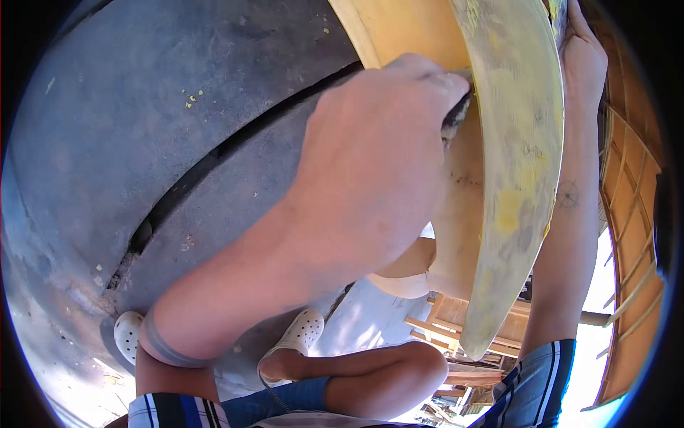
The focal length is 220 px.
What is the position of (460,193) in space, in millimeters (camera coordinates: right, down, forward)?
(130, -31, 200)

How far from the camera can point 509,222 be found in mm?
129

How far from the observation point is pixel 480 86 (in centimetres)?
8.9

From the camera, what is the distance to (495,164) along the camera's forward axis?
0.115m

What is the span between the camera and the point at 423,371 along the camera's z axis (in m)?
0.315

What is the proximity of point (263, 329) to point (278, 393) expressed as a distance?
0.196m

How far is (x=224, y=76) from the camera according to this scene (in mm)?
344

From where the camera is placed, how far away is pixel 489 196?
0.135 metres

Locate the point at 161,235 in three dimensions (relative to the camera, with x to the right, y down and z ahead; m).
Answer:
(-0.321, 0.023, 0.309)

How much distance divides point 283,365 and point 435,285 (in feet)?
1.343

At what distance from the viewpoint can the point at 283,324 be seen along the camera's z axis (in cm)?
55.4

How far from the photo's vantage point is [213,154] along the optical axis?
493 millimetres

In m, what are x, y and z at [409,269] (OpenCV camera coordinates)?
(0.130, 0.084, 0.371)

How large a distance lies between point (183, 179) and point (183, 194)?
0.037 metres

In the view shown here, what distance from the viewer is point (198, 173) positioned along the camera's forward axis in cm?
46.7
